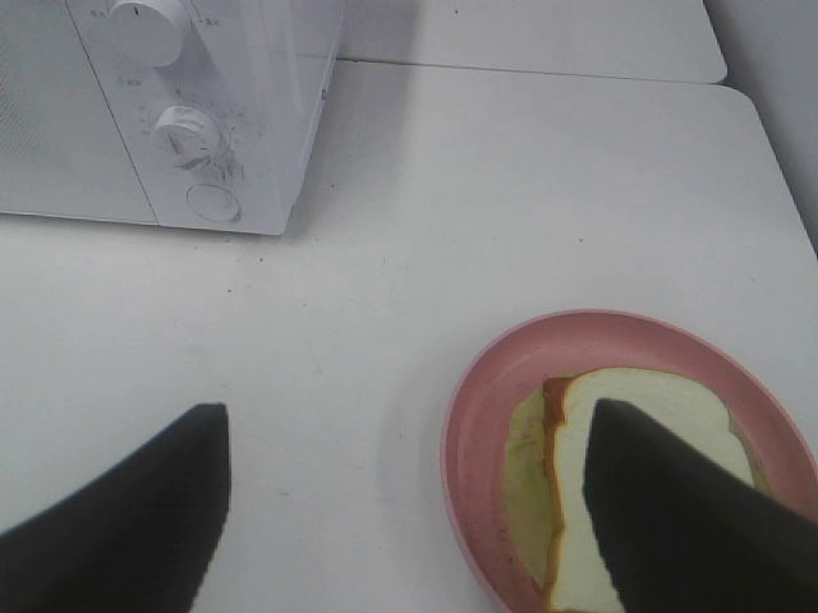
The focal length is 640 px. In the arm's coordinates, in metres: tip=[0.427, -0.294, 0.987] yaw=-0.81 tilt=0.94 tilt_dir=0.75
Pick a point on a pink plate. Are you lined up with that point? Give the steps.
Pink plate: pixel (476, 385)
Spot straight below the gripper: (384, 607)
Gap right in the image ≈ 0.054 m
Gap up in the image ≈ 0.119 m
Image right, in the arm's axes = (cos(yaw), sin(yaw)) = (cos(-0.81), sin(-0.81)) = (0.689, -0.724)
Image up, in the arm's axes = (-sin(yaw), cos(yaw)) = (0.724, 0.689)
Move = gap right × image right + gap up × image up = 0.054 × (0.689, -0.724) + 0.119 × (0.724, 0.689) = (0.123, 0.043) m
Target = tip + move = (0.427, -0.294) + (0.123, 0.043) = (0.550, -0.251) m
Distance to move = √(0.123² + 0.043²) = 0.130 m
Lined up (within 0.02 m)? 0.130 ≥ 0.02, so no
